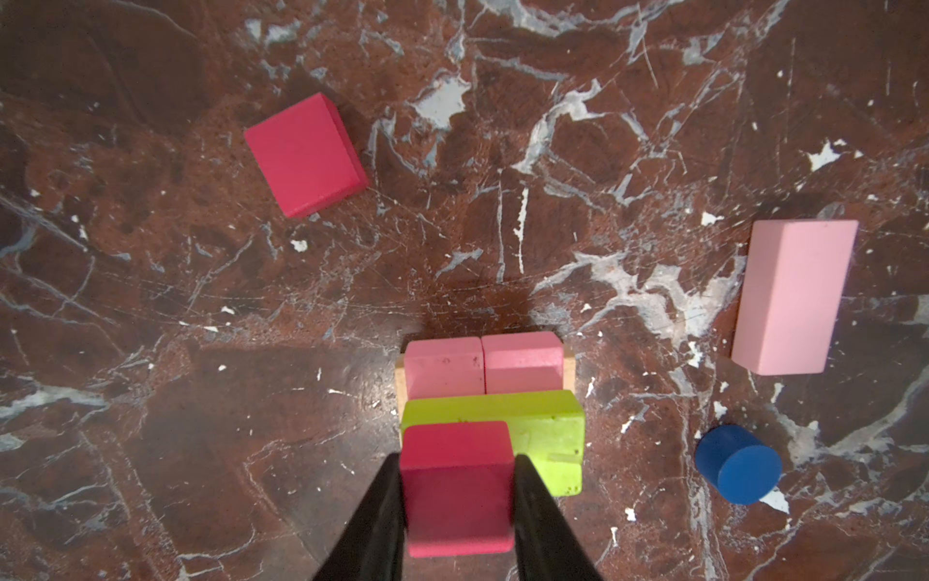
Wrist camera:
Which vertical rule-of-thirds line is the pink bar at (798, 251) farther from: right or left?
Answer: left
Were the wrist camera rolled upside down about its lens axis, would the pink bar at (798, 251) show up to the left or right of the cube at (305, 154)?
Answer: left
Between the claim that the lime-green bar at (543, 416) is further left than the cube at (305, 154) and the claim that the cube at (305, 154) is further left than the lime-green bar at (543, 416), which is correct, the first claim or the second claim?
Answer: the second claim
